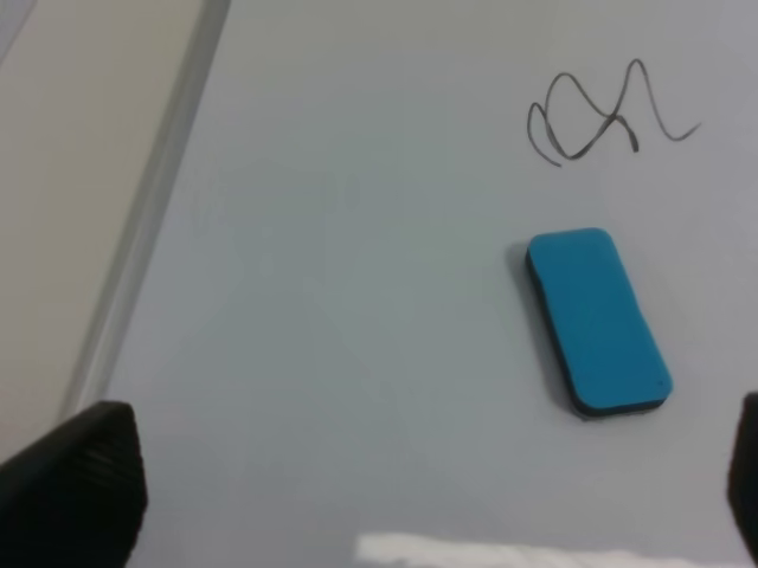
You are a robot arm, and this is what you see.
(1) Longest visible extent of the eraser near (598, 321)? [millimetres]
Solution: 95
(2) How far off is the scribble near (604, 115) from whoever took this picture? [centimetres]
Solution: 42.4
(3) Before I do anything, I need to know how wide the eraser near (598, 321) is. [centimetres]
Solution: 4.5
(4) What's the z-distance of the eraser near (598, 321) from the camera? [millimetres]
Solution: 342
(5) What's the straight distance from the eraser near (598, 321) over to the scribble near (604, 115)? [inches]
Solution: 5.7
